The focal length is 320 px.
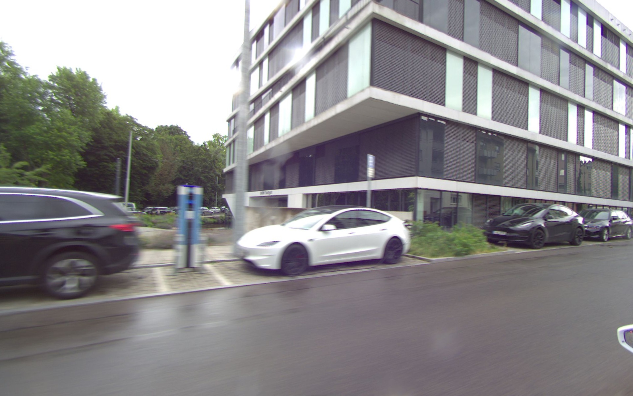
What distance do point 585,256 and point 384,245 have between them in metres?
6.26

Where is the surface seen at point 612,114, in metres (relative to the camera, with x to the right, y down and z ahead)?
(25.07, -7.07, 27.77)

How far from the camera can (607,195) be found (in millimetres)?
28002

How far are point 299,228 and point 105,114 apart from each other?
170 ft

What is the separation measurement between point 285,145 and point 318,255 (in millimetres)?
20127

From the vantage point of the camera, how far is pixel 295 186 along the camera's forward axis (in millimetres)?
26485

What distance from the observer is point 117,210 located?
5399 mm

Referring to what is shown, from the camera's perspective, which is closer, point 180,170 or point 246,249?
point 246,249

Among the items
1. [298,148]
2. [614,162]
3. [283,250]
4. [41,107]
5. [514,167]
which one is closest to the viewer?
[283,250]

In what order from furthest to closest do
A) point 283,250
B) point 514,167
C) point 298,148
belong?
1. point 298,148
2. point 514,167
3. point 283,250

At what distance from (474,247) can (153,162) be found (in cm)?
5330

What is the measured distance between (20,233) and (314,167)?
2055 centimetres

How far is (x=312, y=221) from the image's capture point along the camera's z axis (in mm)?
7232

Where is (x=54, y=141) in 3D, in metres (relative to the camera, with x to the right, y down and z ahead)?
(-30.55, -6.53, 37.46)

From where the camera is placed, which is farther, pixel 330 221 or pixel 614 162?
pixel 614 162

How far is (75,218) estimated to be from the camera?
5.17 m

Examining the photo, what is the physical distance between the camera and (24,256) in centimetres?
480

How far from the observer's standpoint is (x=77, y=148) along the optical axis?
44.5 meters

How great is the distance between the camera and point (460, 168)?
58.5ft

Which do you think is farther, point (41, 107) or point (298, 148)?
point (41, 107)

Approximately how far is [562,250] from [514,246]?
53.8 inches

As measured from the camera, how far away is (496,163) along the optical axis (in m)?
19.6

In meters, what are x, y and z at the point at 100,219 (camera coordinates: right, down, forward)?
(-3.63, 0.31, 5.38)
